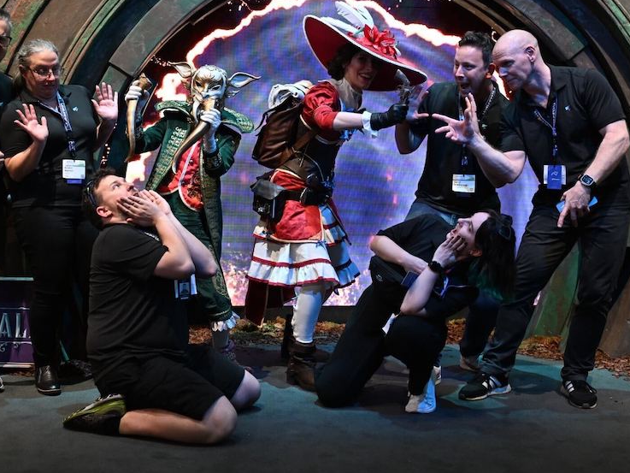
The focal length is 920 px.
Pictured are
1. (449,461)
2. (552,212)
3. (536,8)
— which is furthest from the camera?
(536,8)

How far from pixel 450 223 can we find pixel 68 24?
7.61ft

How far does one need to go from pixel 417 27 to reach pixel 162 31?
5.85 feet

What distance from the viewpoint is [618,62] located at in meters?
5.45

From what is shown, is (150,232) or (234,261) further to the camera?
(234,261)

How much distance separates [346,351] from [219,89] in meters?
1.49

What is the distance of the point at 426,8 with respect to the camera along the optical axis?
19.6ft

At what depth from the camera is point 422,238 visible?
432cm

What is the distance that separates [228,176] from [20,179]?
182cm

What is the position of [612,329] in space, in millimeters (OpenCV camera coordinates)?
(1761, 551, 5622)

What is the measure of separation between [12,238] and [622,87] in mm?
3564

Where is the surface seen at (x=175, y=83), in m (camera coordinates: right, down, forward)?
(-0.87, -0.96, 5.73)

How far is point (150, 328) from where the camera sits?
368 centimetres

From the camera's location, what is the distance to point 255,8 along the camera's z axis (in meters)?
5.75

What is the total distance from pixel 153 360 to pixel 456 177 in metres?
1.77

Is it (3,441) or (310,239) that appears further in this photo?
(310,239)

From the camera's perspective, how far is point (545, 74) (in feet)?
14.8

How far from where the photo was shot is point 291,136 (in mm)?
4804

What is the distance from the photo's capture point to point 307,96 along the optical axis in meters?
4.69

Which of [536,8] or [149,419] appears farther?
[536,8]

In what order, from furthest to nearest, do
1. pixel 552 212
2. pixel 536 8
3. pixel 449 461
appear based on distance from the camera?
pixel 536 8 > pixel 552 212 > pixel 449 461

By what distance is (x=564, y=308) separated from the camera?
232 inches

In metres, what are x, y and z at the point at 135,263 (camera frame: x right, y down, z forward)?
(-0.70, 0.11, 3.59)
